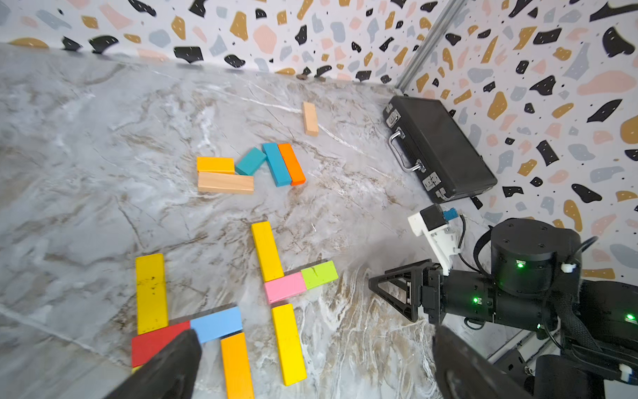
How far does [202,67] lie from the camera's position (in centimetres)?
54.3

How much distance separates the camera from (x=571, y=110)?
52.3 cm

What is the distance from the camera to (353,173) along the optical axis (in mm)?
540

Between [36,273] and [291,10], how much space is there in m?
0.616

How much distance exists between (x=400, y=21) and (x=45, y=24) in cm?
76.3

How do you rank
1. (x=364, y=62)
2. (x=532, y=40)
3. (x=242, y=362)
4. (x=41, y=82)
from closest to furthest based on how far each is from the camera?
(x=242, y=362), (x=41, y=82), (x=532, y=40), (x=364, y=62)

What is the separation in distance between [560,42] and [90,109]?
36.43 inches

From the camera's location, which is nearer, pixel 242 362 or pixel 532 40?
pixel 242 362

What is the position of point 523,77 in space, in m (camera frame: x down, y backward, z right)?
(-0.274, -0.580, 0.491)

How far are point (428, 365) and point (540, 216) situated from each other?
0.467 m

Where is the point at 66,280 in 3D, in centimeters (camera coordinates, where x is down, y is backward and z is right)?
(9.1, -27.4, -30.4)

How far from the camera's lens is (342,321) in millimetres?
368

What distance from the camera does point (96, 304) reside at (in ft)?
0.897

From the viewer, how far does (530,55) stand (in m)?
0.566

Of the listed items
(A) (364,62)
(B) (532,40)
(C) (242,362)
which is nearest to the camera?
(C) (242,362)

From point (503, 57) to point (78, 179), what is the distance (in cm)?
90.8

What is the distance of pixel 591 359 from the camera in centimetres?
22.6

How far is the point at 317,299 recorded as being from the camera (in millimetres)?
371

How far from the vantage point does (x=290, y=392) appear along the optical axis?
0.984 ft

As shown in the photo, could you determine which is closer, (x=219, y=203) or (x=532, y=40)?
(x=219, y=203)

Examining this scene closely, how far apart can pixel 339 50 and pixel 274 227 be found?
1.721 ft

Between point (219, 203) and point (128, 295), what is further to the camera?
point (219, 203)

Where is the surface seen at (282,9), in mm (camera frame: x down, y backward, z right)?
(-396, -536, -83)
